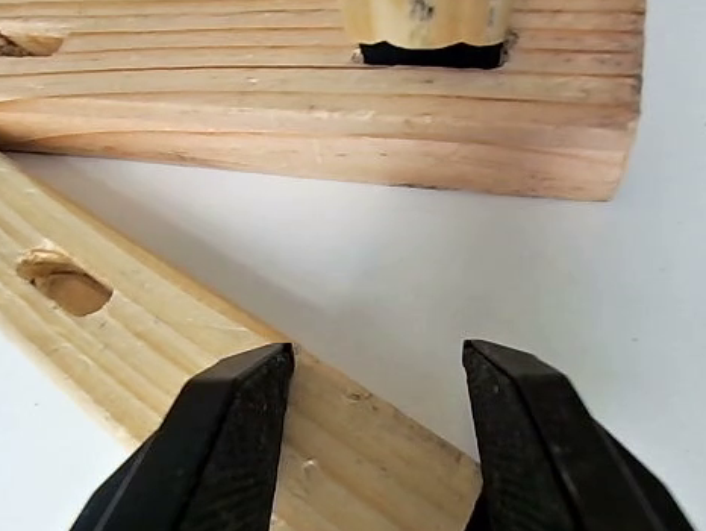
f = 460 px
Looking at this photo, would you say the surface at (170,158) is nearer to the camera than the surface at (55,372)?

no

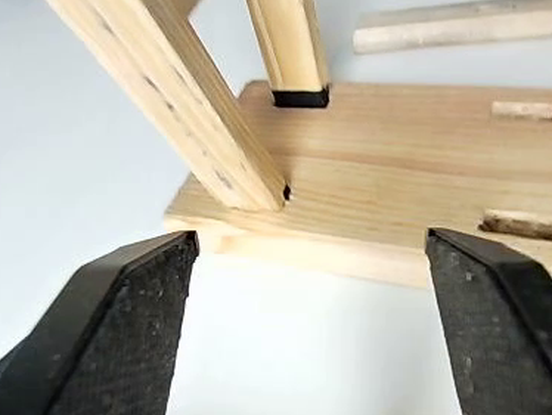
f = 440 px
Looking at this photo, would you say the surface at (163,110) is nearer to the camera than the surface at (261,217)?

yes

